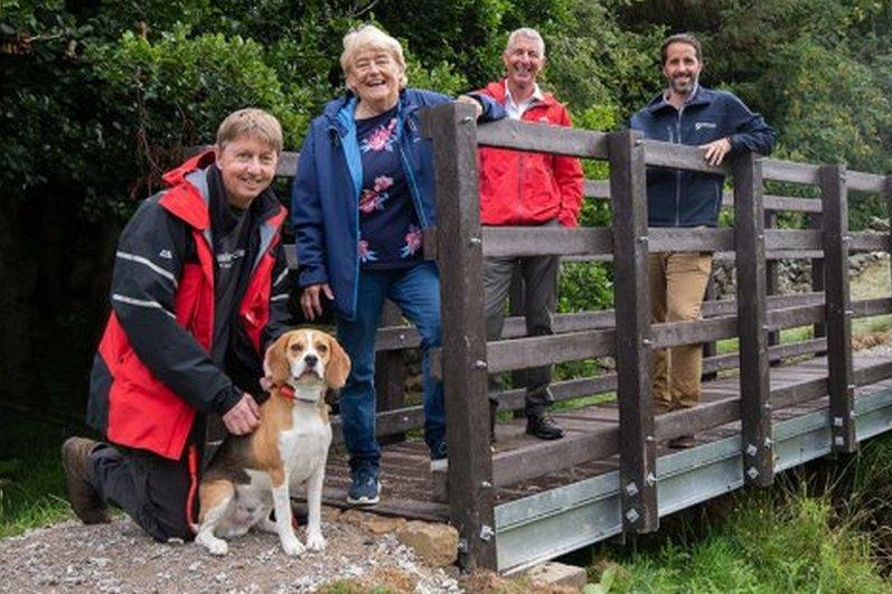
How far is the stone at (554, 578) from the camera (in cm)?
452.0
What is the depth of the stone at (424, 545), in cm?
420.7
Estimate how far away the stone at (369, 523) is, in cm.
448.4
